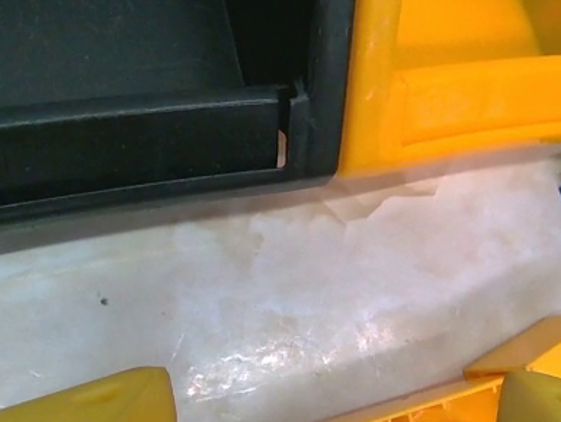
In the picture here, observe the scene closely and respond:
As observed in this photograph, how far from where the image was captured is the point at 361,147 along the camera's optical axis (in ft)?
0.472

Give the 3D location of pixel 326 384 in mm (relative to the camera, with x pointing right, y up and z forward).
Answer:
(13, -49, 164)

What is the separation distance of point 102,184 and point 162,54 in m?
0.061

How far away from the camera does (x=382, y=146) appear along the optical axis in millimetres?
146

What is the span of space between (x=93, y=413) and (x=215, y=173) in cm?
7.1

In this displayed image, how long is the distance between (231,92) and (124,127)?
25 mm

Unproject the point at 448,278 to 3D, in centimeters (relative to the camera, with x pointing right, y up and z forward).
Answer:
(5.4, -2.2, 18.2)

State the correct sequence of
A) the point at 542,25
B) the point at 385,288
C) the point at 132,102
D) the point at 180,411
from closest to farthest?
1. the point at 132,102
2. the point at 180,411
3. the point at 385,288
4. the point at 542,25

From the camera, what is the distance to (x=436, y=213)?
0.617ft

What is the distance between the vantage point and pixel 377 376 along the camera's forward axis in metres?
0.168

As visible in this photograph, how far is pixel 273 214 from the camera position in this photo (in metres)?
0.174

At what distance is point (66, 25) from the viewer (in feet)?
0.564

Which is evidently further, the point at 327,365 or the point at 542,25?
the point at 542,25

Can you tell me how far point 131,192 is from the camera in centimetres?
13.4

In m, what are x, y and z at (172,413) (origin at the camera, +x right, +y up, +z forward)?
(-0.018, -0.034, 0.098)

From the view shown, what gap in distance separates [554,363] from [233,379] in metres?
0.087

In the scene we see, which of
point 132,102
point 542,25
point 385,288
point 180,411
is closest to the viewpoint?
point 132,102

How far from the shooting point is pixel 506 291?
0.186 metres

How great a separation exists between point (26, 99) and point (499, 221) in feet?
0.502

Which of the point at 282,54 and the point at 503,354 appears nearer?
the point at 282,54

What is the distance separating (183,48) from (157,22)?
0.012m

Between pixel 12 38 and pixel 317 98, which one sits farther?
pixel 12 38

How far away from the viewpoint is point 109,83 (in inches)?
6.70
